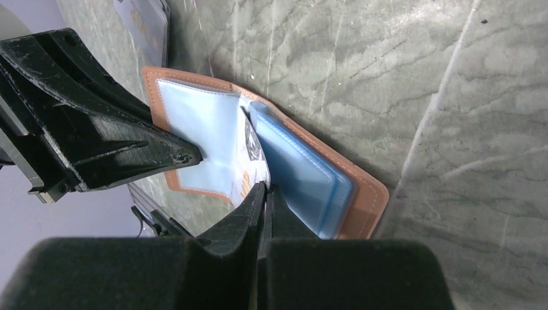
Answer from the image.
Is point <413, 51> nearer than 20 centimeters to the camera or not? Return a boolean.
true

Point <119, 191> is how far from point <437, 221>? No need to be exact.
~71 centimeters

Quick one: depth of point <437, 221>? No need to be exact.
~10 centimeters

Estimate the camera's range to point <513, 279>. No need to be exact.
~9 centimeters

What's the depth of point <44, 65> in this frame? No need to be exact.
~17 centimeters

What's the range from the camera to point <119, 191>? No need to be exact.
~67 centimeters

